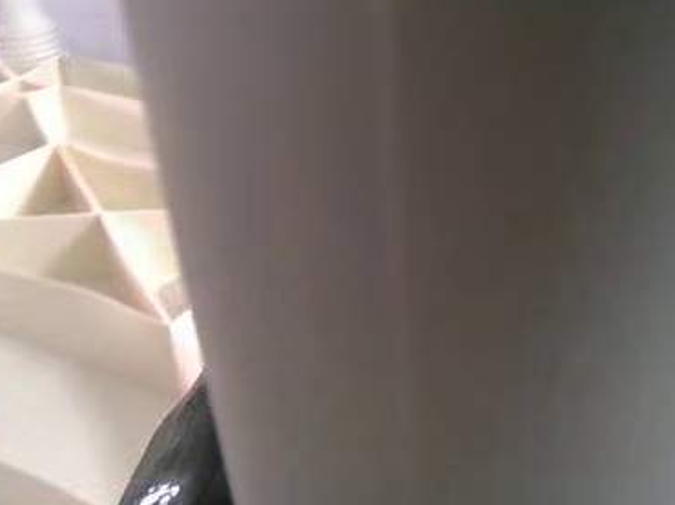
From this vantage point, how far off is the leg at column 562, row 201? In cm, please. I'd say 5.0 centimetres.
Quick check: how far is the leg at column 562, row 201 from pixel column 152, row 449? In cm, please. It's about 4.2 centimetres.
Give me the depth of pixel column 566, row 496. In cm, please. Its depth is about 6.1 centimetres.
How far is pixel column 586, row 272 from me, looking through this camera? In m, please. It's 0.052 metres away.
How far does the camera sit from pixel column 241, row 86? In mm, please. Depth: 55 millimetres.
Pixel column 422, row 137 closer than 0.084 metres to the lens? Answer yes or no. yes
